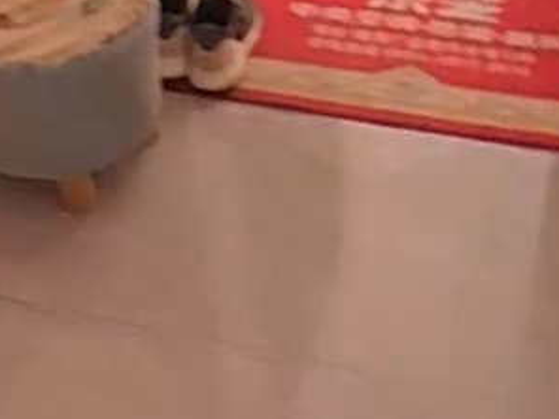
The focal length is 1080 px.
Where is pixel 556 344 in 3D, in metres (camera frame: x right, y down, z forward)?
(0.356, 0.173, 1.395)

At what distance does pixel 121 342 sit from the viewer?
4.829 feet

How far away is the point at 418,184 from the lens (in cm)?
170.7

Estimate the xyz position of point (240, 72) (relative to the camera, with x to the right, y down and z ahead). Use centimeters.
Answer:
(-6.2, -21.9, 172.8)

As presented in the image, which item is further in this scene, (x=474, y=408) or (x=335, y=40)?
(x=335, y=40)

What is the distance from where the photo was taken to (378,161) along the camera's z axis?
1.724 m

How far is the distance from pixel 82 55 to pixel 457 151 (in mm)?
599

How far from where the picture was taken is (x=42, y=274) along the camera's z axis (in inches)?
59.58

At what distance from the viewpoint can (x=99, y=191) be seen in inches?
61.05

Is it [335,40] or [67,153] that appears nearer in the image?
[67,153]

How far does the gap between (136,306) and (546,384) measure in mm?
547

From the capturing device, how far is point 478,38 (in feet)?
5.873

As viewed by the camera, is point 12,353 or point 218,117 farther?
point 218,117

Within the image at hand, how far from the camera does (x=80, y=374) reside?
145.7cm

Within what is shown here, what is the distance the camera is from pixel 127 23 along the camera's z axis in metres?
1.421

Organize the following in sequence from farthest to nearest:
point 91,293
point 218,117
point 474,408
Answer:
point 218,117
point 91,293
point 474,408

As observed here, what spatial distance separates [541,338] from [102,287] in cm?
59.1

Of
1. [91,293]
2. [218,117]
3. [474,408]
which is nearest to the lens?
[474,408]

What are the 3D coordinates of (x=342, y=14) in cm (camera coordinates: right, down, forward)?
(10.9, -33.7, 185.3)

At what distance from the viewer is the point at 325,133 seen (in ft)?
5.716

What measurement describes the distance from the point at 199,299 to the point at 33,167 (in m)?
0.314

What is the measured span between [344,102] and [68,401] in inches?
25.25

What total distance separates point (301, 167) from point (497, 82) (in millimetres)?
357
